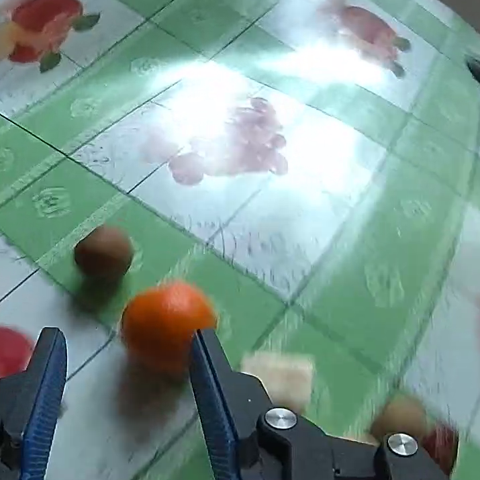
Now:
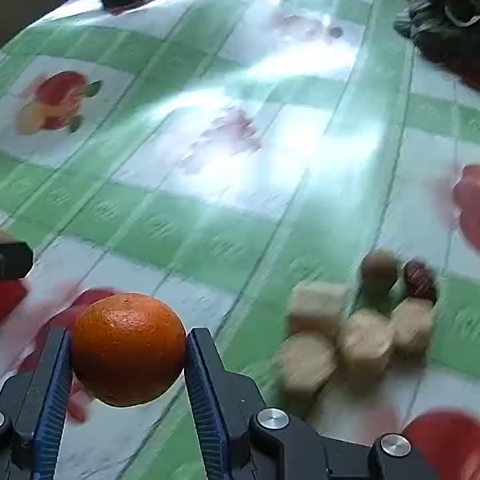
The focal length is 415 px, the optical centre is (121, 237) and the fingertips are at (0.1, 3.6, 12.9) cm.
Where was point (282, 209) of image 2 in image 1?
[295, 283]
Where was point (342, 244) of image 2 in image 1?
[360, 362]
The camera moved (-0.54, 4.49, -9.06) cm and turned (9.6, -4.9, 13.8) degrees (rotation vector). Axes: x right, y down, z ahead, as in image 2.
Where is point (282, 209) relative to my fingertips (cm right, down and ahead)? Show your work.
Same point in image 1: (295, 283)
Lens distortion: large, but it mostly cancels out here
Corrected for the turn = (295, 283) rotated by (-9.6, 4.9, -13.8) degrees = (358, 307)
Shift in y = 307 − 209 = 98 px
Pixels from centre = 307 − 237 = 70 px
Depth = (focal length × move down − pixels from centre × move ahead) / shift = (415 × 4.49 − 70 × (-9.06)) / 98 = (1863.35 − (-634.2)) / 98 = 2497.55 / 98 = 25.5 cm
Right of the camera ≈ 10.4 cm
Down from the camera ≈ -1.8 cm
From the fingertips = (right, down, depth) − fingertips = (10.4, -1.8, 25.5) − (0.1, 3.6, 12.9) = (10.3, -5.4, 12.6) cm
Between the fingers? no
